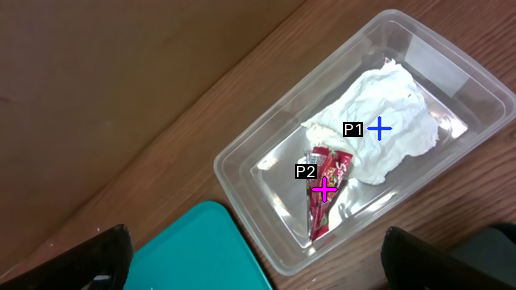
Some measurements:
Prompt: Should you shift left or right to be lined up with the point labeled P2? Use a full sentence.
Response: For alignment with the point labeled P2, the direction of travel is right.

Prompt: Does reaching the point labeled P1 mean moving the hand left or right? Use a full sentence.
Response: To center on the point labeled P1, the arm must translate right.

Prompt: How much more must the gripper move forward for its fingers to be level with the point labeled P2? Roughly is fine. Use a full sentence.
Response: In the pointing direction, the distance still to close between the jaws and the point labeled P2 is 232mm.

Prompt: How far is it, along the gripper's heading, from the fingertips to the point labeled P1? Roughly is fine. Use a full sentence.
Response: Ignoring sideways offset, the point labeled P1 is ahead of the fingertips along the gripper's axis by 275mm.

